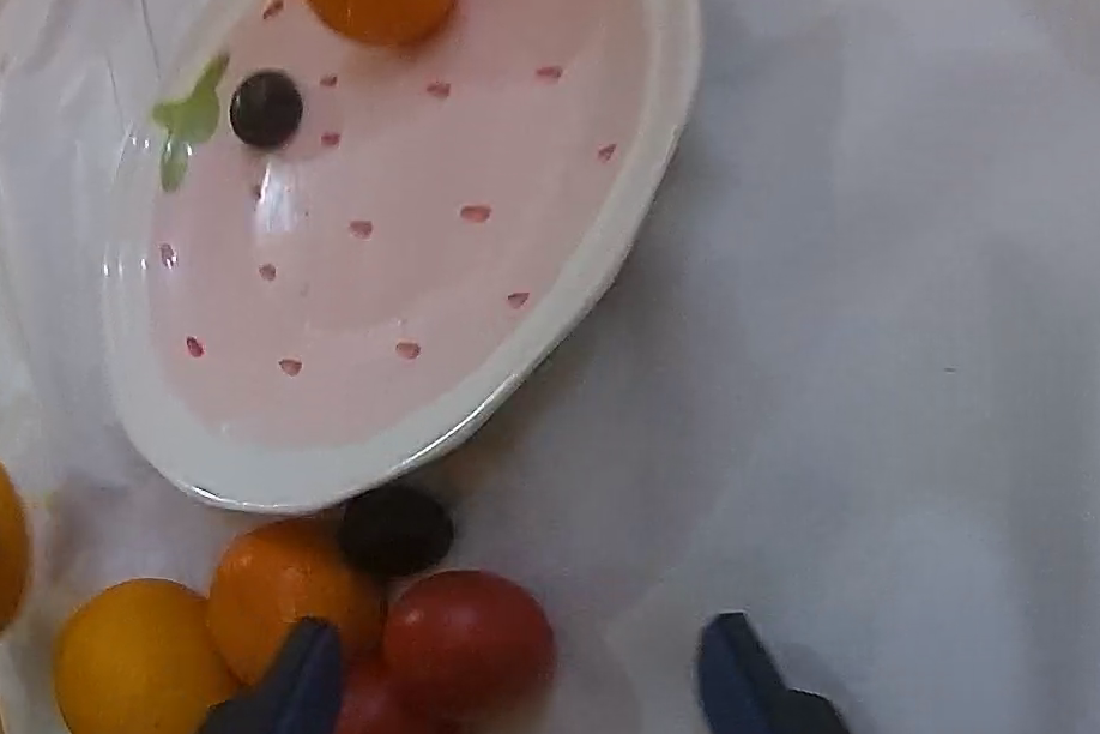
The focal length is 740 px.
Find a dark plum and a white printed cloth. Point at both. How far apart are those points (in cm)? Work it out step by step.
Dark plum: pixel (399, 530), depth ≈ 15.7 cm
White printed cloth: pixel (1032, 366), depth ≈ 9.6 cm
Difference across the image ≈ 11.1 cm
Depth difference = 15.7 - 9.6 = 6.1 cm
Distance = √(difference across the image² + depth difference²) = √(11.1² + 6.1²) = 12.7 cm
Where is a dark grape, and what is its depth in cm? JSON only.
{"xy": [265, 108], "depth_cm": 20.3}
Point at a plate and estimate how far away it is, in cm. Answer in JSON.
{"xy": [576, 294], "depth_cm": 12.1}
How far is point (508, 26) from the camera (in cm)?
17.3
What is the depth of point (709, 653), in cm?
10.5
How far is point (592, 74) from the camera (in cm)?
15.5
